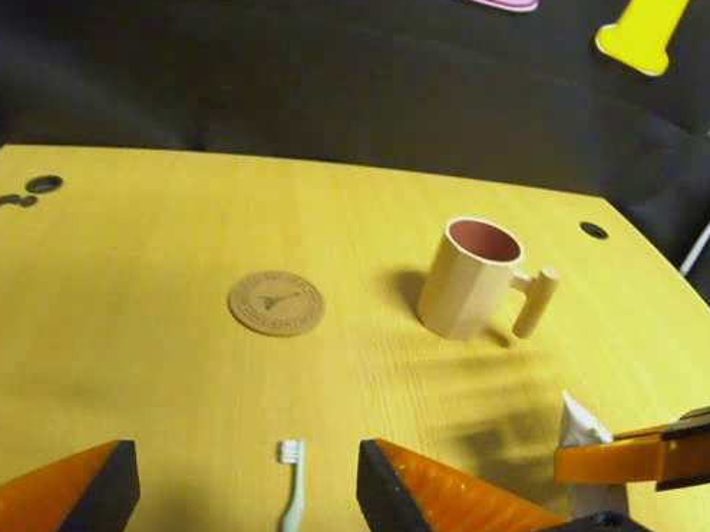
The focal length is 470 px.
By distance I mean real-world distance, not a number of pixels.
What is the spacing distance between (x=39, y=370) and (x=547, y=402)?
440mm

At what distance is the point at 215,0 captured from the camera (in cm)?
45.7

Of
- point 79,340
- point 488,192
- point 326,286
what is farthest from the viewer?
point 488,192

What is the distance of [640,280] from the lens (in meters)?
0.593

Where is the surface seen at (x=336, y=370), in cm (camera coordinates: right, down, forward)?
(-1.3, 9.8, 37.2)

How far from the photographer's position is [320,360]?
378 mm

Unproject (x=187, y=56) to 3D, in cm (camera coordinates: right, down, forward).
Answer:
(-20.7, -31.3, 51.3)

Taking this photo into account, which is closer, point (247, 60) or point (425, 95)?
point (247, 60)

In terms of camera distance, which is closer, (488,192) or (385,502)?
(385,502)

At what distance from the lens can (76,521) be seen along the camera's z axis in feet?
0.262

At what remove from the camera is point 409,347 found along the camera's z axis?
41.4 centimetres

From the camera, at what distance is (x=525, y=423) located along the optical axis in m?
0.365

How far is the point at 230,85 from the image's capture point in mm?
564

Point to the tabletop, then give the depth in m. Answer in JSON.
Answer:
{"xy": [27, 349], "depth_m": 0.298}

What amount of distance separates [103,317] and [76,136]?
1.315 ft

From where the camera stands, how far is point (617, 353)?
1.456 feet

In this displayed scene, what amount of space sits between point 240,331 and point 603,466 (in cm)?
30.6

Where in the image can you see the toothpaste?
[581,425]

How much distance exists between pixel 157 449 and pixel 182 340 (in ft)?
0.381
